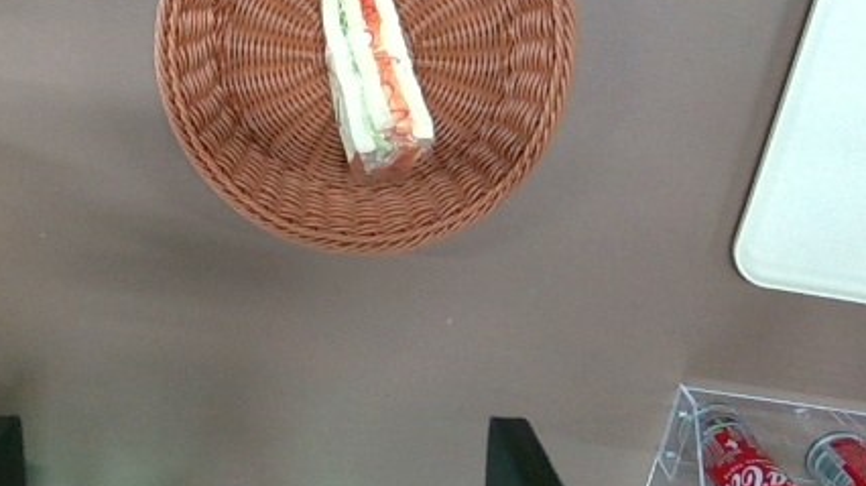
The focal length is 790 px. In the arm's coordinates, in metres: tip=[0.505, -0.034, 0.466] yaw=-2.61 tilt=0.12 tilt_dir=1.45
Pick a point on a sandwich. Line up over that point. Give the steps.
Sandwich: at (375, 76)
Spot straight below the gripper: (339, 109)
Gap right in the picture ≈ 0.023 m
Gap up in the picture ≈ 0.026 m
Picture right, in the arm's axes = (cos(yaw), sin(yaw)) = (cos(-2.61), sin(-2.61)) = (-0.862, -0.507)
Picture up, in the arm's axes = (-sin(yaw), cos(yaw)) = (0.507, -0.862)
Move = gap right × picture right + gap up × picture up = 0.023 × (-0.862, -0.507) + 0.026 × (0.507, -0.862) = (-0.007, -0.034) m
New position = tip + move = (0.505, -0.034) + (-0.007, -0.034) = (0.498, -0.068) m
Length of the move = √((-0.007)² + (-0.034)²) = 0.035 m
Lined up before the move (within 0.02 m)? 0.035 ≥ 0.02, so no
